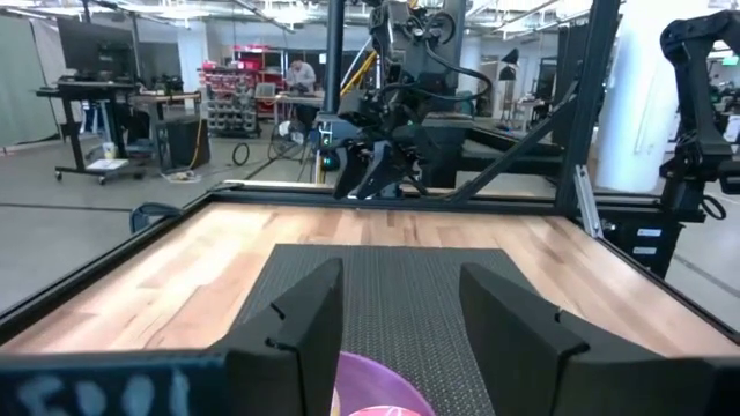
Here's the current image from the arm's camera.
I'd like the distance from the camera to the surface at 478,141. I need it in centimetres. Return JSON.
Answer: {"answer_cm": 112.7}
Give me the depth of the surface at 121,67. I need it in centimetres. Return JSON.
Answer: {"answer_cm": 353.8}
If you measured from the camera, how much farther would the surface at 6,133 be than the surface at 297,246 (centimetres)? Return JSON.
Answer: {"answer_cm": 324.9}
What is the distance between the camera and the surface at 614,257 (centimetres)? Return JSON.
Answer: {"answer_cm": 57.9}
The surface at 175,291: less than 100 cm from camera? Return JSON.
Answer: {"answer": true}
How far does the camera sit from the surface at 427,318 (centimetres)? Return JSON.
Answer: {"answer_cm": 41.5}
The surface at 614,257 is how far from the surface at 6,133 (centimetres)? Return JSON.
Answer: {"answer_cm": 533.4}
